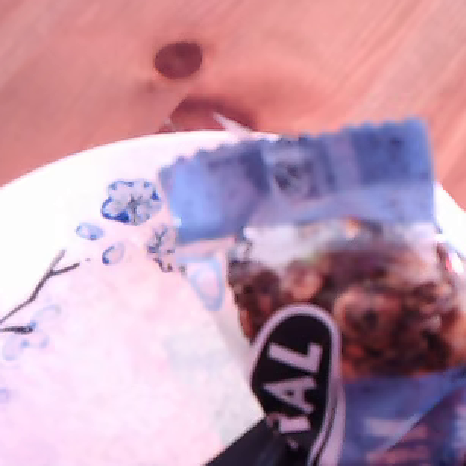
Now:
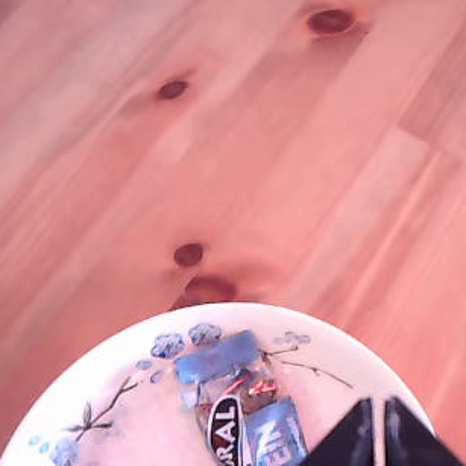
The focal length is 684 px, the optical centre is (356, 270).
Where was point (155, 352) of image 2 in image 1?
[109, 212]
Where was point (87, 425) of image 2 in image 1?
out of view
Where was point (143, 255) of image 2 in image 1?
[105, 55]
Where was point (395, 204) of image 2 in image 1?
out of view
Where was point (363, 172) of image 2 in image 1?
out of view
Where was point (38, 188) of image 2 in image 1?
out of view
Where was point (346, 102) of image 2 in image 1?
out of view
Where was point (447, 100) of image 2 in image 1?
out of view
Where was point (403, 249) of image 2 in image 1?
out of view
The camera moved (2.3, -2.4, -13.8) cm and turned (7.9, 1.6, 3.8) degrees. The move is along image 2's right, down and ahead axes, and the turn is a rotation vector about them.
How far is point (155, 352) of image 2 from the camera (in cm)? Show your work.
Match in image 1: (109, 212)
Lens distortion: small
Without the rotation = (109, 212) rotated by (-7.9, -1.6, -3.8) degrees = (87, 324)
Shift in x = 87 − 155 = -68 px
Pixels from centre = 87 − 356 = -269 px
Depth = (focal length × move right − pixels from centre × move ahead) ÷ shift = (684 × 2.3 − (-269) × (-13.8)) ÷ (-68) = (1573.2 − 3712.2) ÷ (-68) = -2139 ÷ (-68) = 31.5 cm
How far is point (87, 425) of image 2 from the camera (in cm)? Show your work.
Match in image 1: out of view, so can't triangulate
Estimated depth ≈ 30.9 cm
